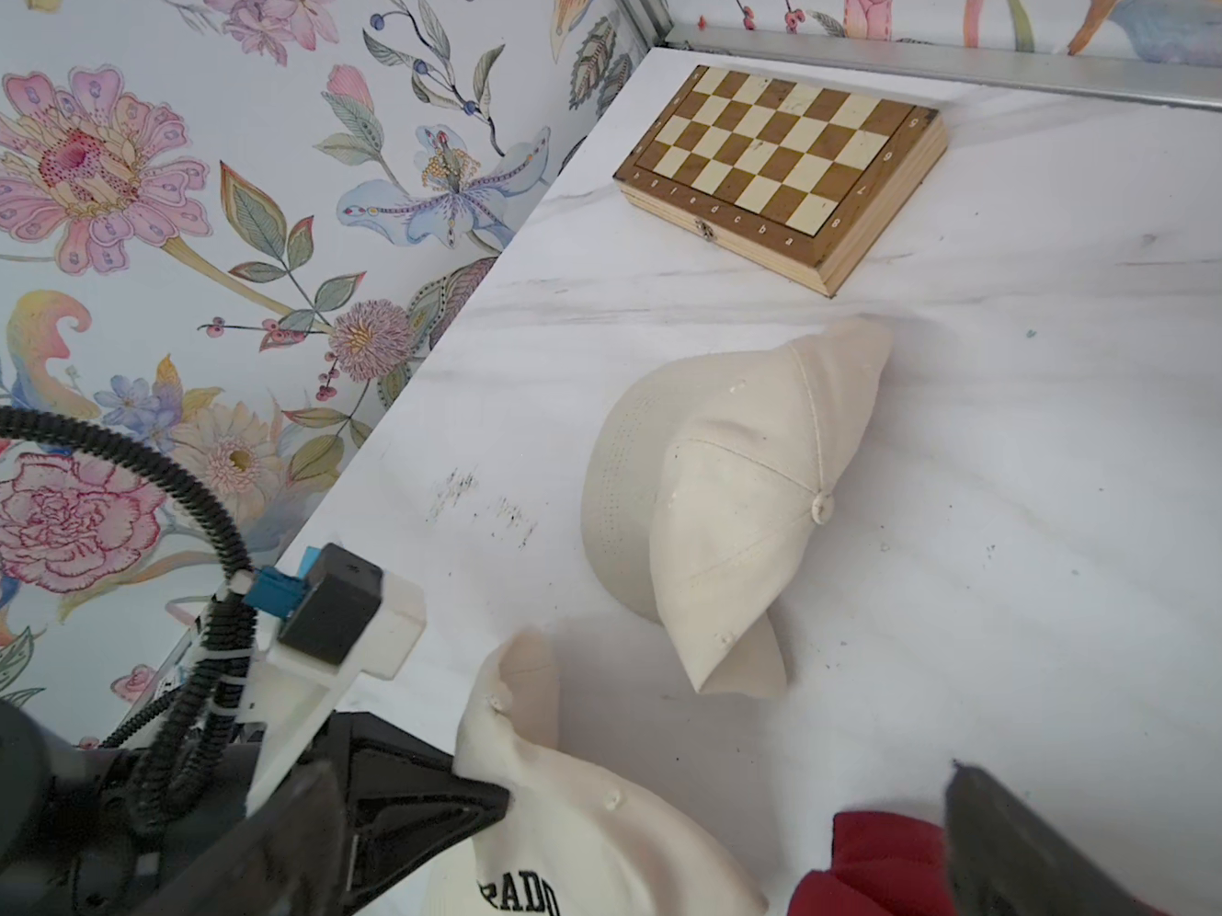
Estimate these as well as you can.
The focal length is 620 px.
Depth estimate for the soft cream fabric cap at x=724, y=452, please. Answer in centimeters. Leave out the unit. 28.7
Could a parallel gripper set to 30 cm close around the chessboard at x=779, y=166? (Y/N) Y
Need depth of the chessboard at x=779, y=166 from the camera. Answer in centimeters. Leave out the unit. 43.1
